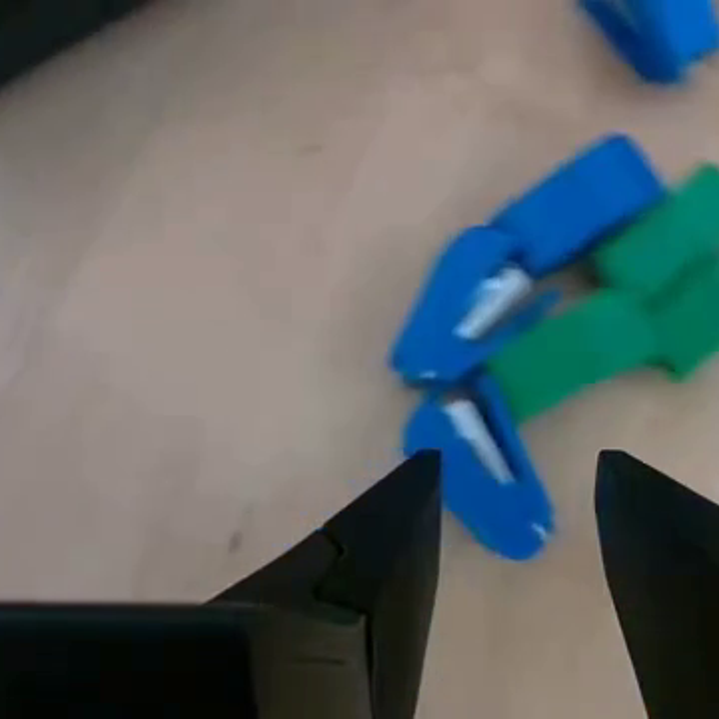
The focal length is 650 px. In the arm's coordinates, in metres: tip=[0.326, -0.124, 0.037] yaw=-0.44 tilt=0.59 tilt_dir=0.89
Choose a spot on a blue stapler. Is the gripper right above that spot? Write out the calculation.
Blue stapler: at (462, 426)
Going straight down, the gripper lands at: (482, 486)
Gap right in the picture ≈ -0.004 m
Gap up in the picture ≈ 0.013 m
Picture right, in the arm's axes = (cos(yaw), sin(yaw)) = (cos(-0.44), sin(-0.44)) = (0.905, -0.426)
Picture up, in the arm's axes = (-sin(yaw), cos(yaw)) = (0.426, 0.905)
Move = gap right · picture right + gap up · picture up = -0.004 · (0.905, -0.426) + 0.013 · (0.426, 0.905) = (0.002, 0.013) m
Goal = tip + move = (0.326, -0.124) + (0.002, 0.013) = (0.328, -0.111) m
Length of the move = √(0.002² + 0.013²) = 0.013 m
Lined up (within 0.02 m)? 0.013 < 0.02, so yes
